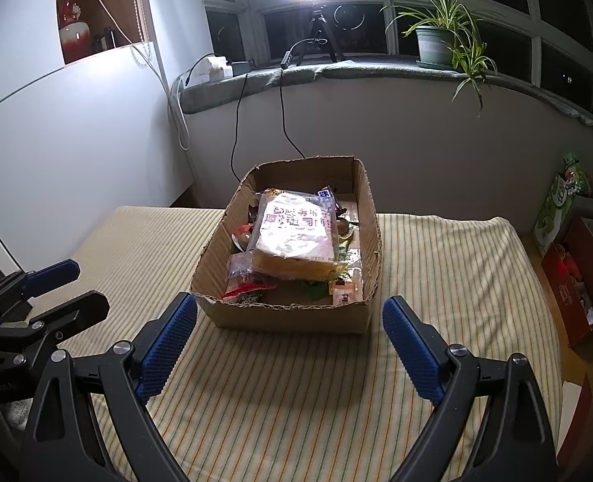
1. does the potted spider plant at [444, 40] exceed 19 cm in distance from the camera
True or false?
True
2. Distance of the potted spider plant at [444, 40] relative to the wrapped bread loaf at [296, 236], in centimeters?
57.9 cm
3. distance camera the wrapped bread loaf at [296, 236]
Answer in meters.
0.252 m
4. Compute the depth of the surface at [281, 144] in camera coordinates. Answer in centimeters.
63.0 cm
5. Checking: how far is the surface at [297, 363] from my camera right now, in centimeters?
21.3 cm
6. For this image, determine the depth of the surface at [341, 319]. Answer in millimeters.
195 mm
